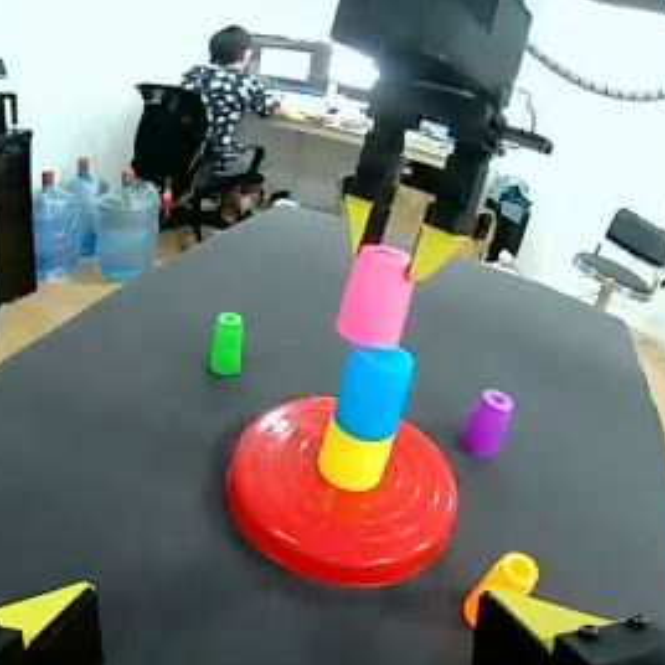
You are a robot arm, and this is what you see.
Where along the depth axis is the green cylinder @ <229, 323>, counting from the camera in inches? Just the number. 18
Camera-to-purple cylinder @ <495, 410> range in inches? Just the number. 17
